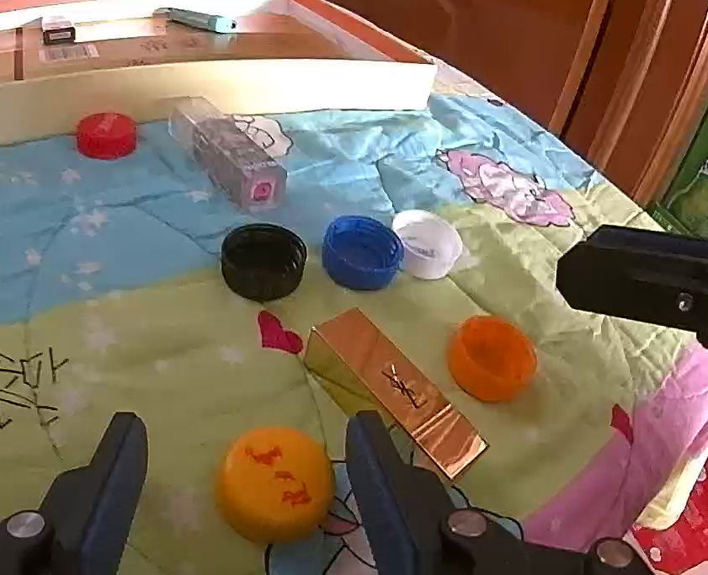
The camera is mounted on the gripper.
Q1. how much deeper in the frame is the spot at pixel (19, 437) than the spot at pixel (119, 475)
a) 2.3 centimetres
b) 4.0 centimetres
c) 7.0 centimetres
A1. a)

Q2. how much deeper in the frame is the spot at pixel (1, 23) than the spot at pixel (435, 407)
a) 9.7 centimetres
b) 17.6 centimetres
c) 32.0 centimetres
A2. b)

Q3. how much deeper in the frame is the spot at pixel (600, 188) than the spot at pixel (197, 532)
a) 45.2 centimetres
b) 11.3 centimetres
c) 22.6 centimetres
A3. c)

Q4. Find the depth of the spot at pixel (184, 57).
a) 31.1 centimetres
b) 119.2 centimetres
c) 60.9 centimetres
A4. a)

Q5. Between the spot at pixel (19, 437) and the spot at pixel (197, 532), what's the distance?
a) 2.8 centimetres
b) 5.5 centimetres
A5. b)

Q6. Estimate the distance that separates the spot at pixel (184, 57) and the spot at pixel (1, 23).
a) 37.1 centimetres
b) 18.8 centimetres
A6. b)

